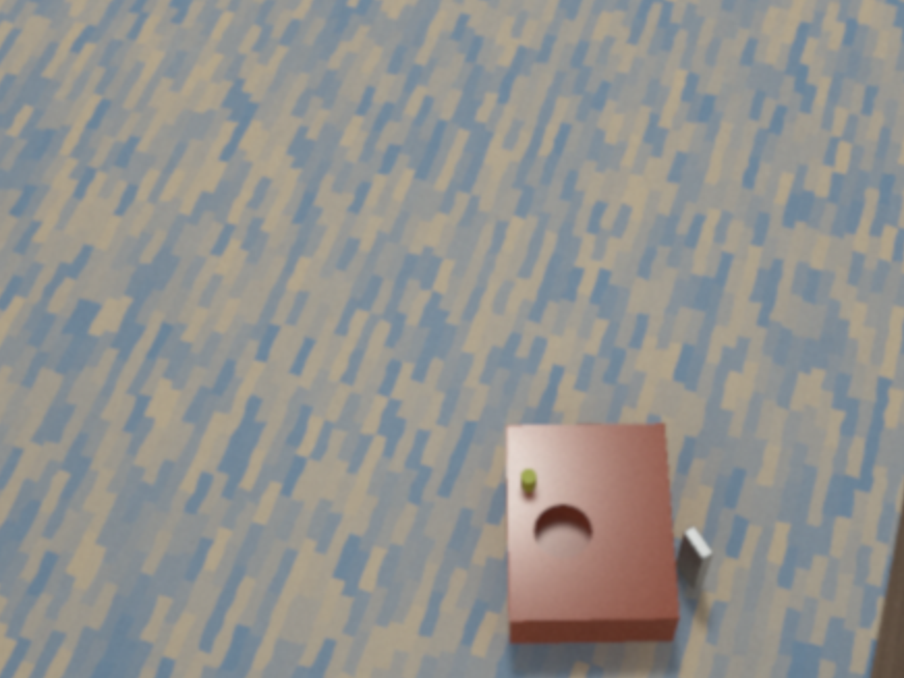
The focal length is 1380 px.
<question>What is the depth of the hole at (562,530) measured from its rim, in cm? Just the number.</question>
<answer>1.6</answer>
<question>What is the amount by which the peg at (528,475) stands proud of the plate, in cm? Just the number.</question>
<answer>1.4</answer>
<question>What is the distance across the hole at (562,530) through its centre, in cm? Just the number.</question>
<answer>3.6</answer>
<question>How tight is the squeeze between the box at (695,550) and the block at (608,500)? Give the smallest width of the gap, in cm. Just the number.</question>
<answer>0.5</answer>
